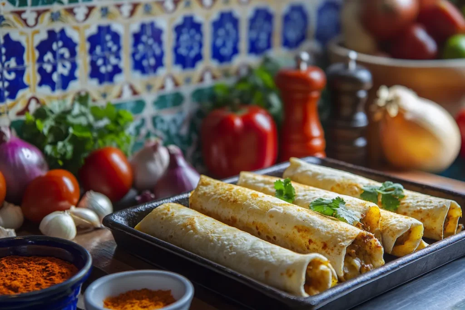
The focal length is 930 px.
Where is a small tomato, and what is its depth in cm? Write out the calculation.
Position in the image: (50, 194)
Opposite edges: (22, 211), (75, 179)
Span in the image = √((75 - 22)² + (211 - 179)²) = 62 px
Actual span ≈ 5.8 cm
Distance from the camera = focal length · actual span / span in the image = 930 · 5.8 / 62 = 87.0 cm
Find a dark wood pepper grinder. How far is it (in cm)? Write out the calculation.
Position in the image: (348, 110)
Opposite edges: (347, 161), (350, 52)
Span in the image = √((350 - 347)² + (161 - 52)²) = 109 px
Actual span ≈ 12.5 cm
Distance from the camera = focal length · actual span / span in the image = 930 · 12.5 / 109 = 106.7 cm
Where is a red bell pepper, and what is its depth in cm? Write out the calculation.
Position in the image: (238, 140)
Opposite edges: (202, 150), (276, 130)
Span in the image = √((276 - 202)² + (150 - 130)²) = 77 px
Actual span ≈ 8.5 cm
Distance from the camera = focal length · actual span / span in the image = 930 · 8.5 / 77 = 102.7 cm
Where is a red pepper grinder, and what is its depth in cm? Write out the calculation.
Position in the image: (302, 110)
Opposite edges: (302, 156), (303, 51)
Span in the image = √((303 - 302)² + (156 - 51)²) = 105 px
Actual span ≈ 11.9 cm
Distance from the camera = focal length · actual span / span in the image = 930 · 11.9 / 105 = 105.4 cm
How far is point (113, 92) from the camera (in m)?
1.00
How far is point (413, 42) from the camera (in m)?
1.11
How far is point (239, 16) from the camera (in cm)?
108.8
